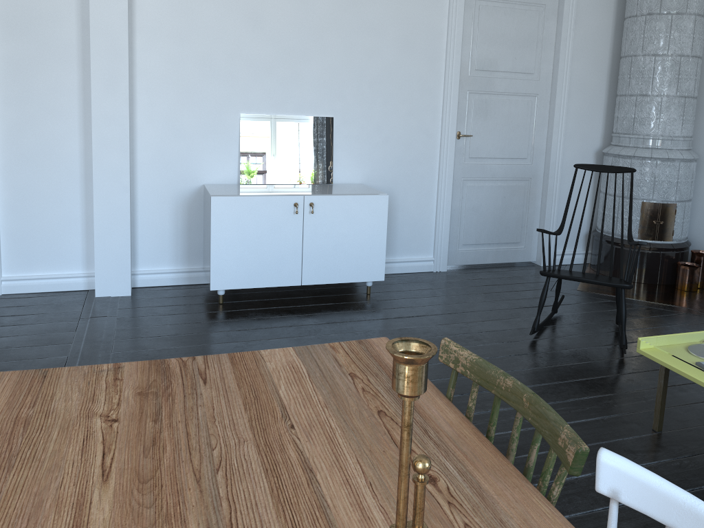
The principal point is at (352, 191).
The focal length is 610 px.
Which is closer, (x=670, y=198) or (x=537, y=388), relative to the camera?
(x=537, y=388)

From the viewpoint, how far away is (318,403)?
128 centimetres

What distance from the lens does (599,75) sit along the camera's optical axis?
17.2 feet

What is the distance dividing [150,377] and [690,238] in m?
5.01

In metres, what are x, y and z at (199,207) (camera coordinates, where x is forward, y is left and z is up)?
(4.34, 1.09, -0.11)

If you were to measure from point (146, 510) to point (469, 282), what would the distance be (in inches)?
158

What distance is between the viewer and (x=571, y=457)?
37.7 inches

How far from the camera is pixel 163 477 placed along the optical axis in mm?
1012

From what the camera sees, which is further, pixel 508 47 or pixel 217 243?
pixel 508 47

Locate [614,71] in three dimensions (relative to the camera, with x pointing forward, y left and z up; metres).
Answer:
(5.29, -2.29, 1.05)

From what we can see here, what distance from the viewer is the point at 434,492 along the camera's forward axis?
1.00m

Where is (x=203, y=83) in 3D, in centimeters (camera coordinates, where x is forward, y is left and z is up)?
(422, 103, 76)

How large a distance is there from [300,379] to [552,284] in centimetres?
379

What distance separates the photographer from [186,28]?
4.14m

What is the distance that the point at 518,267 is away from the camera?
524 centimetres

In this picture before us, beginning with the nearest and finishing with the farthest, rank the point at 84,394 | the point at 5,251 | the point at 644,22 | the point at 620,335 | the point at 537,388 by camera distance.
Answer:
the point at 84,394 → the point at 537,388 → the point at 620,335 → the point at 5,251 → the point at 644,22

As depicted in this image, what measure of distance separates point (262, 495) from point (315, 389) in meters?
0.37

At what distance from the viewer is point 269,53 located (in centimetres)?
433

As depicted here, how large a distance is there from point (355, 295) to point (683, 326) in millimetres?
2170

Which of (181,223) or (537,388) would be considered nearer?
(537,388)

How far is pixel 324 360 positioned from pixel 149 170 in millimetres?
3067

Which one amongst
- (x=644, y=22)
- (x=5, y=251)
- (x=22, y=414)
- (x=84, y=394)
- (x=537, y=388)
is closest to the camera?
(x=22, y=414)

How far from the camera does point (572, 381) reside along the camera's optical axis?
306 centimetres
